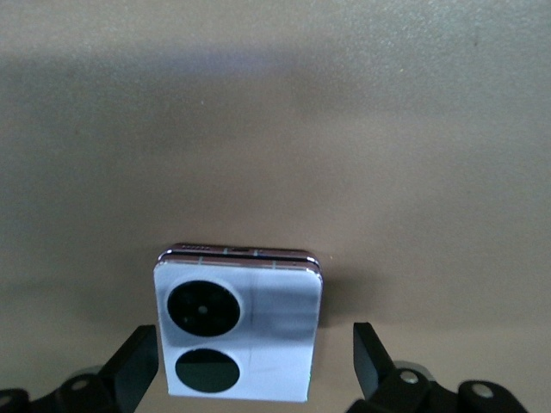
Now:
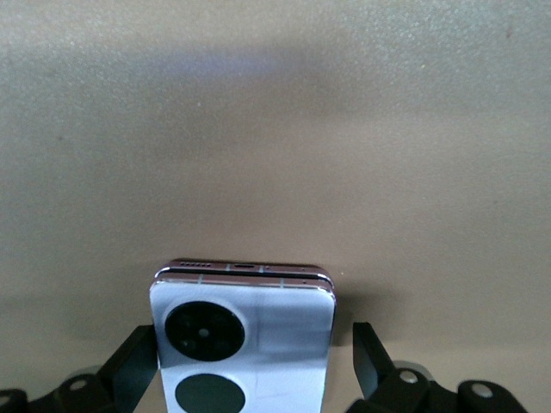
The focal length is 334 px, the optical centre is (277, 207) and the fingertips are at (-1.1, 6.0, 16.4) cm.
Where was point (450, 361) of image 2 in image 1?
[434, 343]
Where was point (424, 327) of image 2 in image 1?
[407, 308]
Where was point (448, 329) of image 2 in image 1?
[430, 311]
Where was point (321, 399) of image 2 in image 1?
[309, 375]
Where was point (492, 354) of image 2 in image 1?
[472, 336]
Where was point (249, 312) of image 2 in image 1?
[244, 291]
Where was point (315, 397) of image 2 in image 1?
[303, 373]
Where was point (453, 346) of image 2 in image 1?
[435, 327]
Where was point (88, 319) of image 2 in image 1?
[97, 300]
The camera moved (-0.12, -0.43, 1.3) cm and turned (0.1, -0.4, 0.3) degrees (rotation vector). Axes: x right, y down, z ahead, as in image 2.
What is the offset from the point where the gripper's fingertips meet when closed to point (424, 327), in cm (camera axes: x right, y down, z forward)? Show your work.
Same point in image 1: (407, 308)
Lens distortion: small
Without the rotation = (407, 308) rotated by (-0.1, 0.4, -0.3) degrees = (410, 308)
Parallax in y = 308 - 327 = -19 px
Pixels from centre = 308 - 207 = 101 px
Depth = (focal length * move down - pixels from centre * move ahead) / parallax = (334 * (-0.43) - 101 * 1.3) / (-19) = (-143.62 - 131.3) / (-19) = -274.92 / (-19) = 14.5 cm
Right of the camera = (x - centre x) * depth / focal length = (424 - 277) * 14.5 / 334 = 6.4 cm
Down from the camera = (y - centre y) * depth / focal length = (327 - 207) * 14.5 / 334 = 5.2 cm
From the fingertips = (right, down, depth) - fingertips = (6.4, 5.2, 14.5) - (-1.1, 6.0, 16.4) = (7.5, -0.8, -1.9) cm
Is that point where the fingertips would close? no
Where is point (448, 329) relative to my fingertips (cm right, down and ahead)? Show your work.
Same point in image 1: (430, 311)
Lens distortion: small
Without the rotation = (430, 311) rotated by (-0.1, 0.4, -0.3) degrees = (433, 311)
Parallax in y = 311 - 329 = -18 px
Pixels from centre = 311 - 207 = 104 px
Depth = (focal length * move down - pixels from centre * move ahead) / parallax = (334 * (-0.43) - 104 * 1.3) / (-18) = (-143.62 - 135.2) / (-18) = -278.82 / (-18) = 15.5 cm
Right of the camera = (x - centre x) * depth / focal length = (448 - 277) * 15.5 / 334 = 7.9 cm
Down from the camera = (y - centre y) * depth / focal length = (329 - 207) * 15.5 / 334 = 5.7 cm
From the fingertips = (right, down, depth) - fingertips = (7.9, 5.7, 15.5) - (-1.1, 6.0, 16.4) = (9.0, -0.3, -0.9) cm
Is that point where the fingertips would close? no
